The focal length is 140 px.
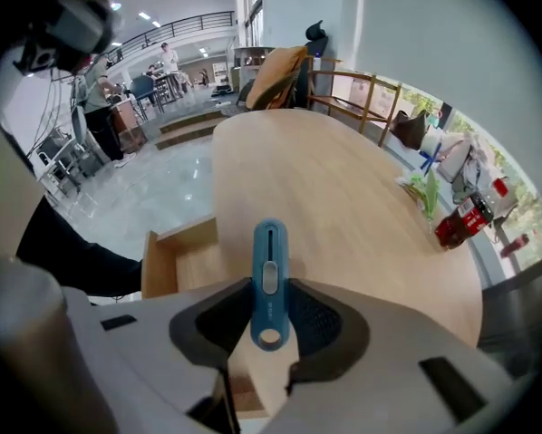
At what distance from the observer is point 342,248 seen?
0.176 m

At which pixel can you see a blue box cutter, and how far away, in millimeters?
(269, 273), 107 millimeters

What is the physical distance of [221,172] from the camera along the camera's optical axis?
0.272 m

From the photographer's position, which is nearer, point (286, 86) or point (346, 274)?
point (346, 274)

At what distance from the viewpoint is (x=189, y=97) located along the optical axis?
83.59 inches

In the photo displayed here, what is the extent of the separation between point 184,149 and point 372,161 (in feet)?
5.569

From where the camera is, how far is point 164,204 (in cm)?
84.3

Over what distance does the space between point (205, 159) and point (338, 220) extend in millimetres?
1297

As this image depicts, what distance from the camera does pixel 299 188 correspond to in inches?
9.42

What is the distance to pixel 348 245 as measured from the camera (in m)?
0.177

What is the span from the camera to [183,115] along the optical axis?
1534 mm

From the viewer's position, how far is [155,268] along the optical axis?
0.723 ft

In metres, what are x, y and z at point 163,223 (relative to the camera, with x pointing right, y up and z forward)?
(-0.694, -0.044, 0.753)

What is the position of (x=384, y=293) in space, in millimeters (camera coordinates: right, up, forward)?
(152, -103, 138)

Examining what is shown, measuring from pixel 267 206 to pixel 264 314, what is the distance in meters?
0.156

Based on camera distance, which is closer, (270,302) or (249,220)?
(270,302)

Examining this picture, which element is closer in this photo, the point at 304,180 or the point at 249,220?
the point at 249,220

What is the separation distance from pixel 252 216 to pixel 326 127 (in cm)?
44.4
